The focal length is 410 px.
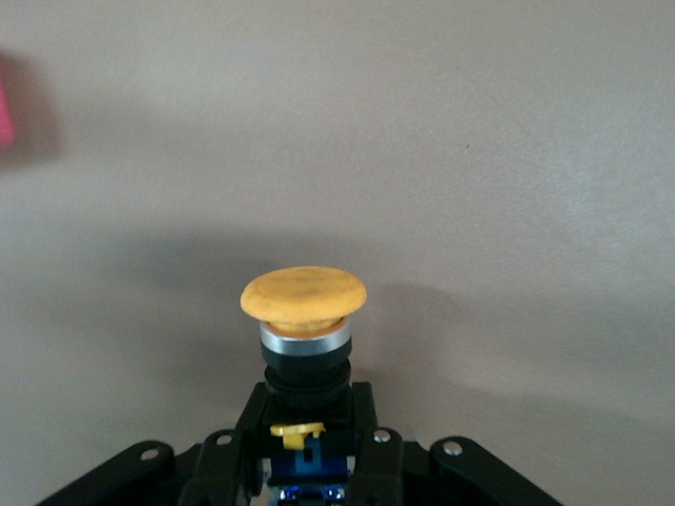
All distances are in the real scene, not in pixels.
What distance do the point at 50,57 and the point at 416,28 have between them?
207 mm

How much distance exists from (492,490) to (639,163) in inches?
6.16

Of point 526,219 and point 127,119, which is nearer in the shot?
point 526,219

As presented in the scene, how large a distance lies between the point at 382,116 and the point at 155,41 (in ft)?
0.43

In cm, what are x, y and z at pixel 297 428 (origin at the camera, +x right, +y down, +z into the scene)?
(-1.2, 4.9, 11.5)

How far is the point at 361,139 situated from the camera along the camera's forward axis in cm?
19.8

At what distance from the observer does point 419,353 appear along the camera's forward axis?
199 millimetres

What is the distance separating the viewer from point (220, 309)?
221 mm

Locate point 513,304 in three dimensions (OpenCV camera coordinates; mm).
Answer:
(81, 23, 189)

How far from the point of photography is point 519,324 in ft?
0.62

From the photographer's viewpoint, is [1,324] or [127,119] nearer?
[127,119]

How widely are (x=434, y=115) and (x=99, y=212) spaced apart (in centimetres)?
19.2

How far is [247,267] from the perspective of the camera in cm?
21.6

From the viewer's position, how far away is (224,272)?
0.718 ft

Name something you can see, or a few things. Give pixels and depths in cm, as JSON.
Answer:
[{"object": "button", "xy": [303, 295], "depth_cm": 11.6}]

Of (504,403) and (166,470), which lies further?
(504,403)

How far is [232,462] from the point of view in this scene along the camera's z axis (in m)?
0.10

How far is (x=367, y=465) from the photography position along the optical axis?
0.331ft
